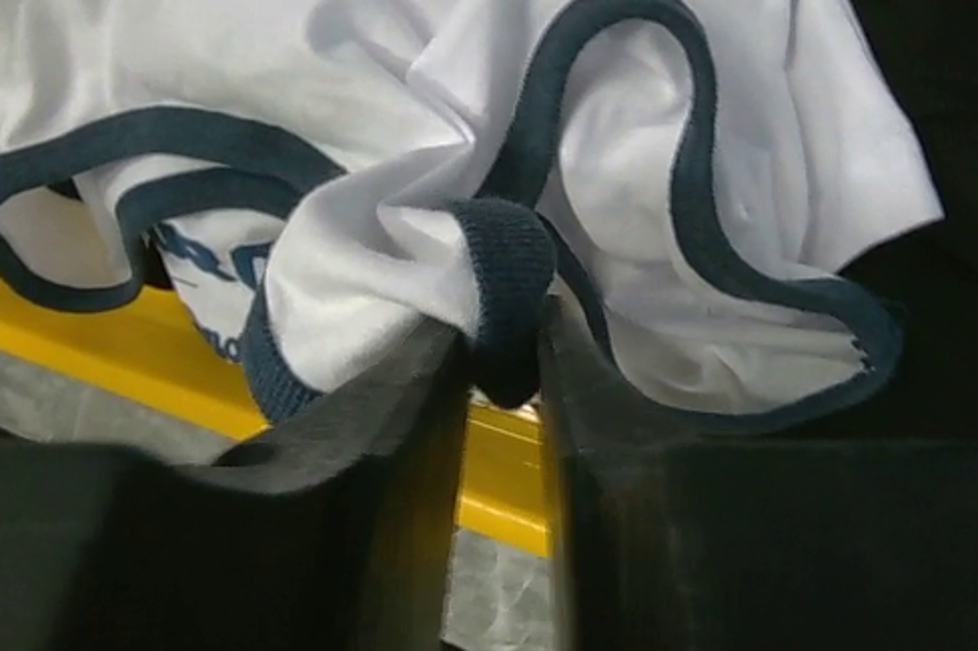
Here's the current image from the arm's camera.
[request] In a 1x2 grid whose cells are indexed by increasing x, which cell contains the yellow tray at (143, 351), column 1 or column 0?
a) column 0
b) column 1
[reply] a
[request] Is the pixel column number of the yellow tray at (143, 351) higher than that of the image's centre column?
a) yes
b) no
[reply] b
